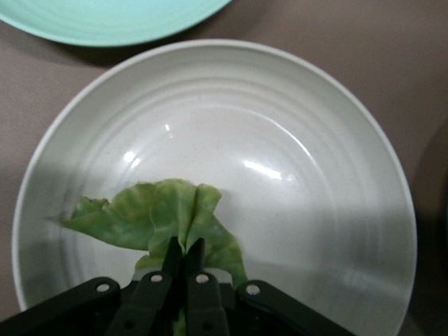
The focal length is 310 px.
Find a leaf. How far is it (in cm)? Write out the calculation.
Position in the image: (156, 217)
Edges: (73, 210), (235, 237)
Apparent size = sqrt((235 - 73)^2 + (237 - 210)^2) = 164 px
Real size ≈ 8.5 cm
Distance = focal length * real size / apparent size = 310 * 8.5 / 164 = 16.1 cm
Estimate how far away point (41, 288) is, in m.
0.148
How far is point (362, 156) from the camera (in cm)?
16.1
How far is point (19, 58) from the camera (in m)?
0.175
